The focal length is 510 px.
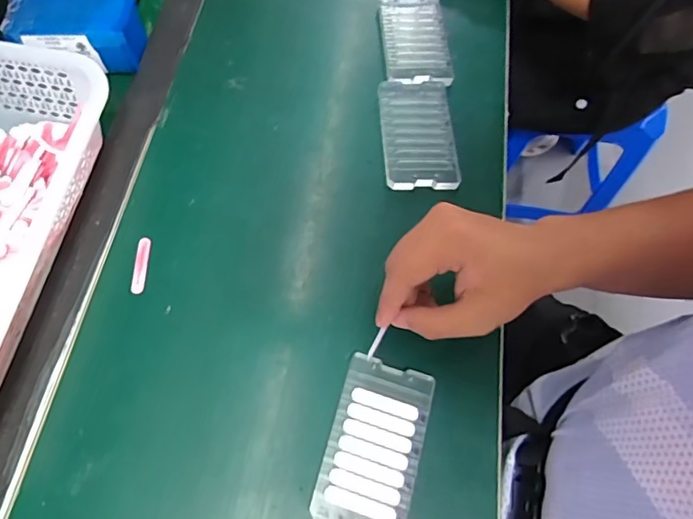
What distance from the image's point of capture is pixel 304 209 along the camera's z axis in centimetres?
47.4

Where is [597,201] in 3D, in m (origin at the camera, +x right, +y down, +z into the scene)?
(0.515, -0.123, 1.096)

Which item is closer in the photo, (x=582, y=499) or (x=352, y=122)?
(x=582, y=499)

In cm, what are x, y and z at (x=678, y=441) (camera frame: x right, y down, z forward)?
(17.3, 9.4, 28.9)

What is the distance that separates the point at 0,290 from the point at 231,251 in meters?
0.18

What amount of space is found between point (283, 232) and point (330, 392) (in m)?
0.15

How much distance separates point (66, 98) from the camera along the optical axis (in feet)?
1.50

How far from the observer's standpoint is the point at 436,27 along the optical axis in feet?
1.84

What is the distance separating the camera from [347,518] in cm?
37.5

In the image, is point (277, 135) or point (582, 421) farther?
point (277, 135)

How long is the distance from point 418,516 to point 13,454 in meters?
0.30

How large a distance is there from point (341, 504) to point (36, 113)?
1.485 ft

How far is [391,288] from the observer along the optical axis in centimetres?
34.9

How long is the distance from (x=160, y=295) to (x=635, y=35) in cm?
55.5

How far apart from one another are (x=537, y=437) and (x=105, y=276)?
384 millimetres

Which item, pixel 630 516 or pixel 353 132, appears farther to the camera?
pixel 353 132

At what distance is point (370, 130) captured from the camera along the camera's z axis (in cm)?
50.8

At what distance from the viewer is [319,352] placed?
16.73 inches

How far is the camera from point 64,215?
423 millimetres

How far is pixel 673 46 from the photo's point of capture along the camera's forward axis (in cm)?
56.4

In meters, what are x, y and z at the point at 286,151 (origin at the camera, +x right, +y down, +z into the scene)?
(-0.060, -0.107, 0.496)

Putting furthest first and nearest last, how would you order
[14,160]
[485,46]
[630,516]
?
[485,46] → [14,160] → [630,516]

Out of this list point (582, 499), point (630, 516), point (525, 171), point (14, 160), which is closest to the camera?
point (630, 516)
